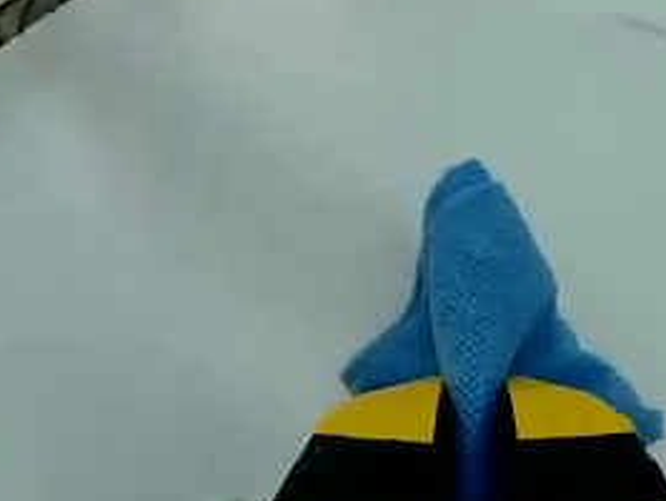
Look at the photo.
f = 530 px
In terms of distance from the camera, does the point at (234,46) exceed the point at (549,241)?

Yes.

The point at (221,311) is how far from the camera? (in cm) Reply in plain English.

It's roughly 19.4cm from the lens.

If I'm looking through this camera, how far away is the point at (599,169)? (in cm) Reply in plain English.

Around 19.2cm.

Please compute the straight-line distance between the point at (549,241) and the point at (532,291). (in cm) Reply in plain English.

6.5cm

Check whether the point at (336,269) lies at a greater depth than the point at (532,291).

Yes.

